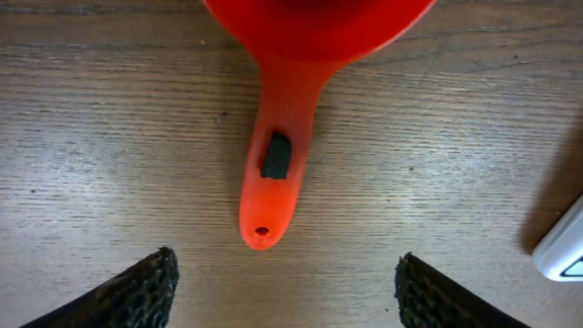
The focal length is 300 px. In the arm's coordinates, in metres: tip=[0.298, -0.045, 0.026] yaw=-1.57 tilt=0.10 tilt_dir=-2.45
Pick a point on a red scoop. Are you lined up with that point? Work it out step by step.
Red scoop: at (304, 36)
Going straight down, the gripper lands at: (285, 217)
Gap right in the picture ≈ 0.004 m
Gap up in the picture ≈ 0.068 m
Picture right, in the arm's axes = (cos(yaw), sin(yaw)) = (cos(-1.57), sin(-1.57)) = (0.001, -1.000)
Picture up, in the arm's axes = (-sin(yaw), cos(yaw)) = (1.000, 0.001)
Move = gap right * picture right + gap up * picture up = 0.004 * (0.001, -1.000) + 0.068 * (1.000, 0.001) = (0.068, -0.004) m
New position = tip + move = (0.298, -0.045) + (0.068, -0.004) = (0.366, -0.049) m
Distance to move = sqrt(0.068^2 + (-0.004)^2) = 0.068 m
Lined up (within 0.02 m)? 0.068 >= 0.02, so no
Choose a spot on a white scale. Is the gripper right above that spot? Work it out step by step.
White scale: at (557, 254)
Going straight down, the gripper lands at: (285, 217)
Gap right in the picture ≈ 0.130 m
Gap up in the picture ≈ -0.029 m
Picture right, in the arm's axes = (cos(yaw), sin(yaw)) = (cos(-1.57), sin(-1.57)) = (0.001, -1.000)
Picture up, in the arm's axes = (-sin(yaw), cos(yaw)) = (1.000, 0.001)
Move = gap right * picture right + gap up * picture up = 0.130 * (0.001, -1.000) + (-0.029) * (1.000, 0.001) = (-0.029, -0.130) m
New position = tip + move = (0.298, -0.045) + (-0.029, -0.130) = (0.269, -0.175) m
Distance to move = sqrt((-0.029)^2 + (-0.130)^2) = 0.133 m
Lined up (within 0.02 m)? 0.133 >= 0.02, so no
